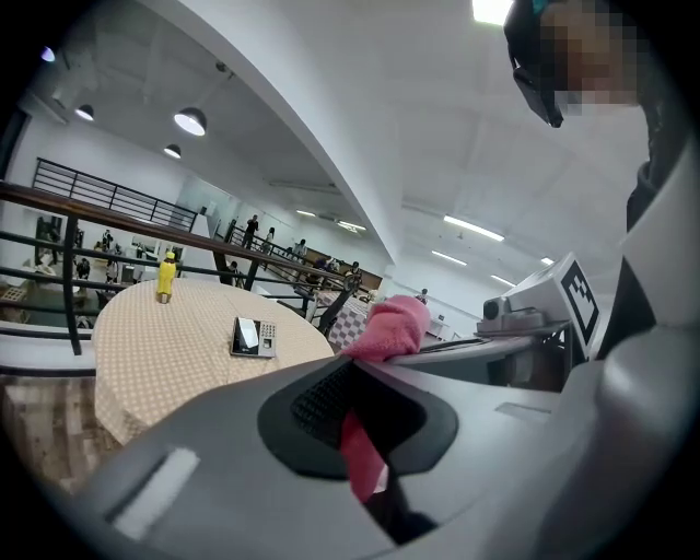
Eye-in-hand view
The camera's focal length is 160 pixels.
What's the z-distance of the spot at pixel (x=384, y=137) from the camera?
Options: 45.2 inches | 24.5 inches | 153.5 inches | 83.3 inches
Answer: 83.3 inches
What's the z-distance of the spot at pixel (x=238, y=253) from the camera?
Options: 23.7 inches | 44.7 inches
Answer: 44.7 inches
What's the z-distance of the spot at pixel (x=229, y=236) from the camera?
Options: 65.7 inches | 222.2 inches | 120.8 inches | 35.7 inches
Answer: 222.2 inches
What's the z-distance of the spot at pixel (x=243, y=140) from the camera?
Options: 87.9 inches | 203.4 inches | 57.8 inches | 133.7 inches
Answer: 133.7 inches
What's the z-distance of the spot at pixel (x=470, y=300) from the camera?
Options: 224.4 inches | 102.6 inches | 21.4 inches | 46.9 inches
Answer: 224.4 inches
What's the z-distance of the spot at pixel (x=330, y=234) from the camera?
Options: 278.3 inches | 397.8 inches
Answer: 278.3 inches
